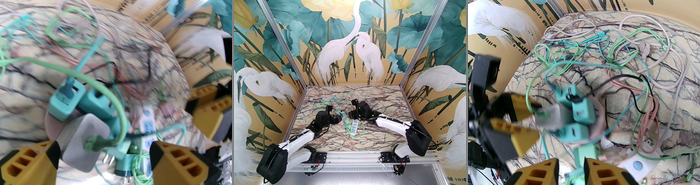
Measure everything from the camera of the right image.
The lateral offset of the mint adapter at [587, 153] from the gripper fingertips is 2.2cm to the right.
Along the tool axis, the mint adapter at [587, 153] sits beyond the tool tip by 6.3cm.
